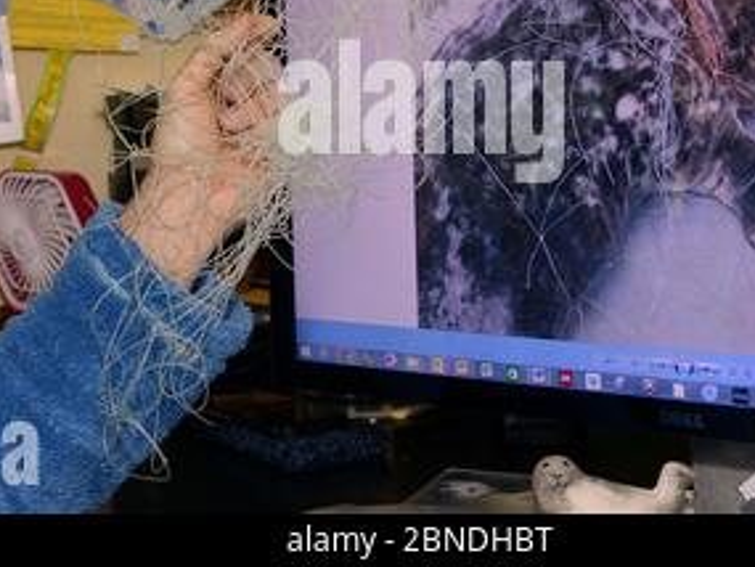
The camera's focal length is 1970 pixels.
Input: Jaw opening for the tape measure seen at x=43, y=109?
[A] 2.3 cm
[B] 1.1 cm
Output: [A] 2.3 cm
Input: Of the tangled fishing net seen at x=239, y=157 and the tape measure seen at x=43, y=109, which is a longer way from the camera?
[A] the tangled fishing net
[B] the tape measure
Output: [B] the tape measure
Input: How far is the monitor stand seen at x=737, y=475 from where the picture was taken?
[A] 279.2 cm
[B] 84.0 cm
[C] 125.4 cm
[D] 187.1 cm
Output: [C] 125.4 cm
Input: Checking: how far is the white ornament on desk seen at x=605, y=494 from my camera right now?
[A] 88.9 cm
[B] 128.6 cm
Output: [B] 128.6 cm
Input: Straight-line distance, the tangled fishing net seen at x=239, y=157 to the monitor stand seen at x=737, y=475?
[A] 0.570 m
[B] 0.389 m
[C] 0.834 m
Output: [B] 0.389 m
